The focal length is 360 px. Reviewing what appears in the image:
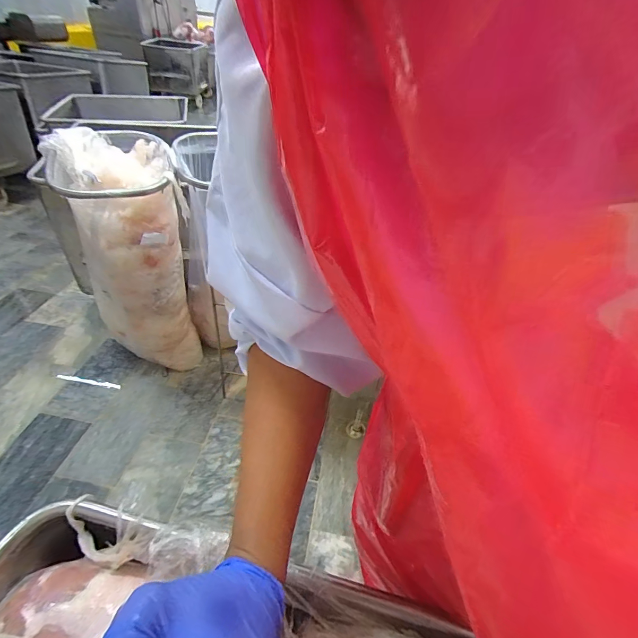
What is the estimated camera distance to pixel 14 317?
1.366 meters

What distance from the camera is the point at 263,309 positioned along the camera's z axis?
269 millimetres

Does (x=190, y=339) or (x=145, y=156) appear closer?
(x=145, y=156)

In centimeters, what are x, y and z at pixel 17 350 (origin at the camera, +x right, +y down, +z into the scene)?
(-115.0, 12.1, 137.4)

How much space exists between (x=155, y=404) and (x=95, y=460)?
0.811 feet

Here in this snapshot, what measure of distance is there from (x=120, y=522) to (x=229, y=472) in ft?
2.601

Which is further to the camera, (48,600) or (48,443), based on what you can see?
(48,443)

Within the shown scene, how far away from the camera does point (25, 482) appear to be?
107.7 cm

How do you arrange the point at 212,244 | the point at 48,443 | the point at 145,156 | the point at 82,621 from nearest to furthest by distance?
the point at 212,244, the point at 82,621, the point at 145,156, the point at 48,443

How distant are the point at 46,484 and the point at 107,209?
2.763 ft

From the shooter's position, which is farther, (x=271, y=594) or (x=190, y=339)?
(x=190, y=339)

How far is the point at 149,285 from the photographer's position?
41.68 inches

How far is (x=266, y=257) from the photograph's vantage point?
23.8 centimetres

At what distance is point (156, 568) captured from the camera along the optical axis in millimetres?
392

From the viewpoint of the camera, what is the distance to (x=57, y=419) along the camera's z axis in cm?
124.5

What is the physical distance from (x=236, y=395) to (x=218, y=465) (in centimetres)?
28.1

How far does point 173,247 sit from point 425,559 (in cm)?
101.9

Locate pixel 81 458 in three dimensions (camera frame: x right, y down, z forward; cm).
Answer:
(-75.6, 44.5, 114.5)

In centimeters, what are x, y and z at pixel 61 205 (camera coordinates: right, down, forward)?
(-75.4, -33.2, 105.5)

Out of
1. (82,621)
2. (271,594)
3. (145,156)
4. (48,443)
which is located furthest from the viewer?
(48,443)

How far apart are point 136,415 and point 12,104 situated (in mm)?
1895

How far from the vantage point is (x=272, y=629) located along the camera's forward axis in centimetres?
21.0

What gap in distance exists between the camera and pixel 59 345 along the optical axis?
143.8 cm
